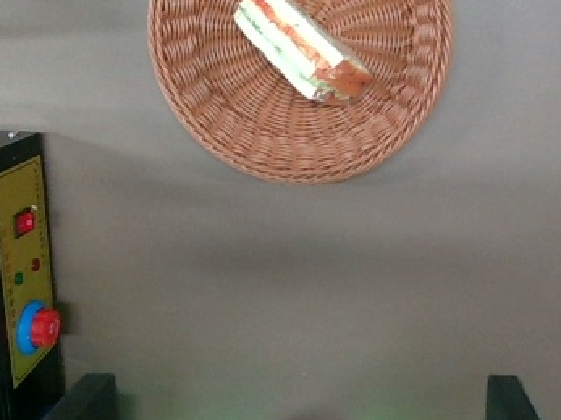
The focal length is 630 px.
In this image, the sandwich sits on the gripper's left.
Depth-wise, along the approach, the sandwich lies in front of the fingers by 0.42 m.
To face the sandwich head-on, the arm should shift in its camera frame up.
